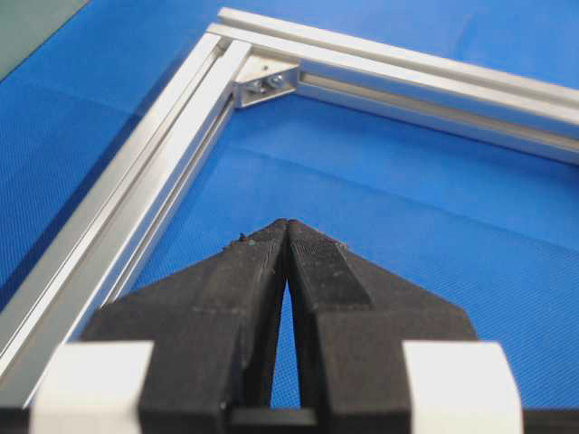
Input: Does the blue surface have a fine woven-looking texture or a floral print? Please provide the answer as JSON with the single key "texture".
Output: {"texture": "fine woven-looking"}
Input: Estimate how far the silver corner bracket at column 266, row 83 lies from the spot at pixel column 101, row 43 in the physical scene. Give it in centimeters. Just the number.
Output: 12.0
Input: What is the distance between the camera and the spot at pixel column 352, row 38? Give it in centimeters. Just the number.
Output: 33.7
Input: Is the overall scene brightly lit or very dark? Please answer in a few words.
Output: Brightly lit.
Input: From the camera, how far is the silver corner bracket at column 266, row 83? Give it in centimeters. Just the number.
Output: 33.2
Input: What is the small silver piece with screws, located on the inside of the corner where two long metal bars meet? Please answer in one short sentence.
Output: It is a corner bracket.
